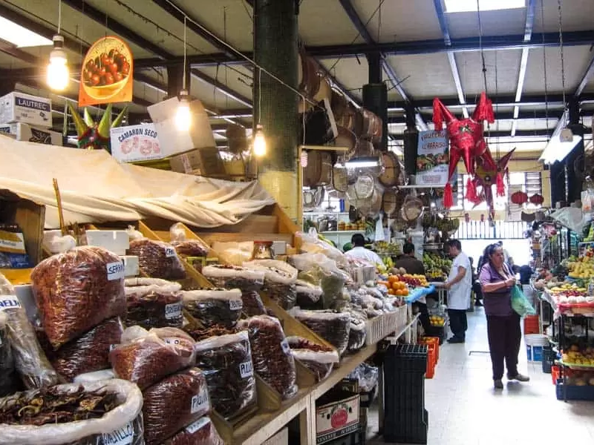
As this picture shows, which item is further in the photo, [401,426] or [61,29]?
[61,29]

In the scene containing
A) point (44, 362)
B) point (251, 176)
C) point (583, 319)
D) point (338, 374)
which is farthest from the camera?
point (583, 319)

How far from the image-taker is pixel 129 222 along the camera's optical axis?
11.7ft

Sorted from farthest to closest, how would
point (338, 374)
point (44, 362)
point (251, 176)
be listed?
point (251, 176), point (338, 374), point (44, 362)

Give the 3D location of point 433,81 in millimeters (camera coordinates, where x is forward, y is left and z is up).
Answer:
(12388, -2765, 2840)

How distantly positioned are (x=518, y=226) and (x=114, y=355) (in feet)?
79.5

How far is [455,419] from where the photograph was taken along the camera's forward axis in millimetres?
5751

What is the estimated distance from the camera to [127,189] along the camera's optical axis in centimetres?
427

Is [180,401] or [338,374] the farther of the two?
[338,374]

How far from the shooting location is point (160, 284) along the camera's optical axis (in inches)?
103

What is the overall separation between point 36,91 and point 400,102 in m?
7.74

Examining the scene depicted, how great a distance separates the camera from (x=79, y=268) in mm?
2027

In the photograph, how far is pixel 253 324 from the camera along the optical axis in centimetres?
286

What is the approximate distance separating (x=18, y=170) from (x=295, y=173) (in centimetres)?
352

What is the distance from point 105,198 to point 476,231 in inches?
892

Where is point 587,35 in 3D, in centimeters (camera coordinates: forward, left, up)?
(919, -436, 280)

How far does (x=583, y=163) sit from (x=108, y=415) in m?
13.1

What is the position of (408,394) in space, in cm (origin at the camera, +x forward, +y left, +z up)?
(500, -90, -140)

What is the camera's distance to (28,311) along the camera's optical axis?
82.9 inches

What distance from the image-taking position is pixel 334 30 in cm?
936

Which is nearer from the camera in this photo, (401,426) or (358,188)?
(401,426)

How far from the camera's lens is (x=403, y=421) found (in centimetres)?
503

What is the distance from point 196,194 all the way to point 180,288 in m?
2.18
